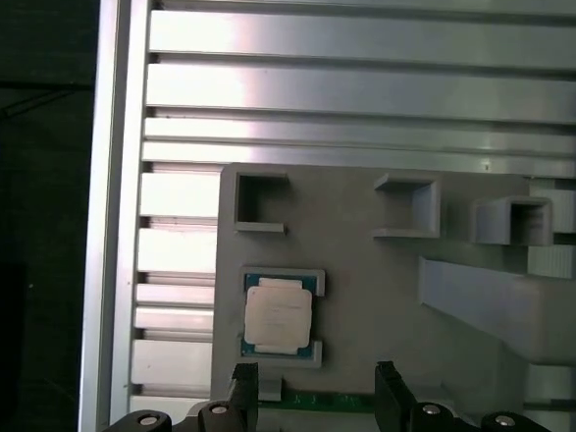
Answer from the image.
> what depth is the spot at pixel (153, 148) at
It's roughly 0.285 m from the lens.
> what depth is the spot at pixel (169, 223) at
It's roughly 0.283 m from the lens.
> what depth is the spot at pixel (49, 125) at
It's roughly 1.162 m from the lens.
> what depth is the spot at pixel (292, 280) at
It's roughly 0.257 m from the lens.
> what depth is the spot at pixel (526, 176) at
It's roughly 0.278 m from the lens.
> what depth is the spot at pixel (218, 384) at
It's roughly 0.266 m from the lens.
